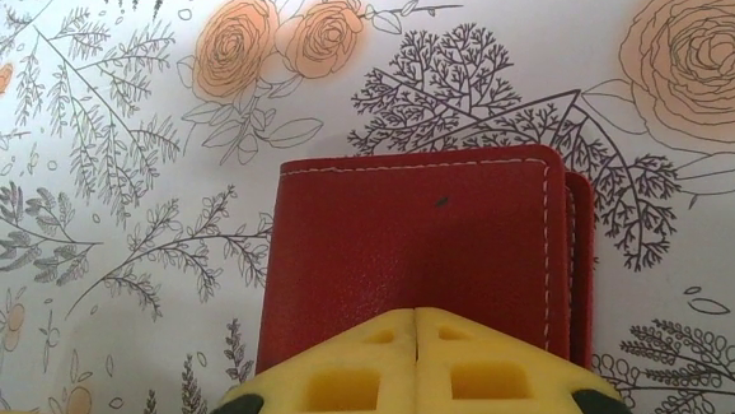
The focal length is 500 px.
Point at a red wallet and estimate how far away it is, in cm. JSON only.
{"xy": [478, 235], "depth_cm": 9.3}
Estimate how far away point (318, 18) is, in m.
0.14
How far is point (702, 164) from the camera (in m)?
0.09
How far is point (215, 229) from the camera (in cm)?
13.8
